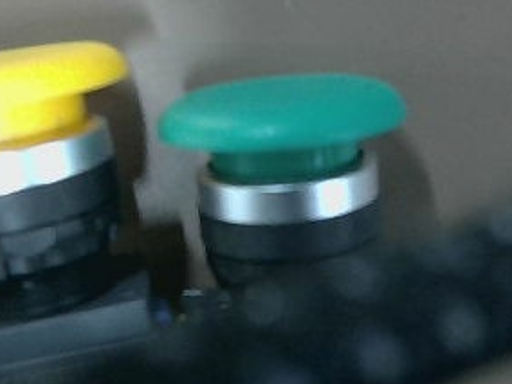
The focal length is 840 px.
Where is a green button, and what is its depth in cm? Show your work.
Position in the image: (276, 128)
Edges: (163, 137), (402, 120)
Apparent size = sqrt((402 - 163)**2 + (137 - 120)**2) = 240 px
True size ~ 3.8 cm
Depth = focal length * true size / apparent size = 840 * 3.8 / 240 = 13.3 cm
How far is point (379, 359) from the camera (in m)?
0.142
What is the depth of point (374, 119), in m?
0.130
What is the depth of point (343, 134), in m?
0.127
